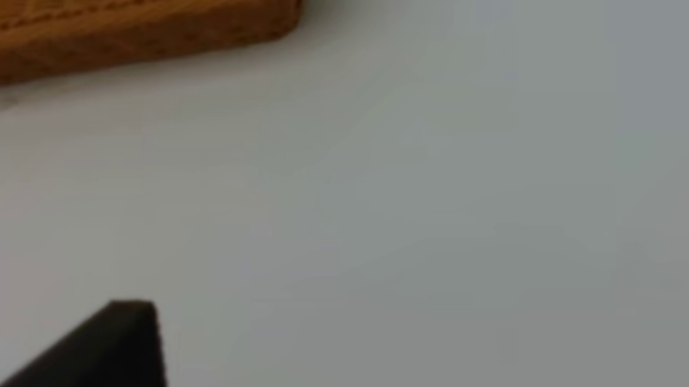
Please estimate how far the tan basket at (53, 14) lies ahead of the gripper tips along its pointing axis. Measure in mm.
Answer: approximately 361 millimeters
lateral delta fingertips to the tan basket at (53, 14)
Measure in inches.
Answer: left by 7.7 inches
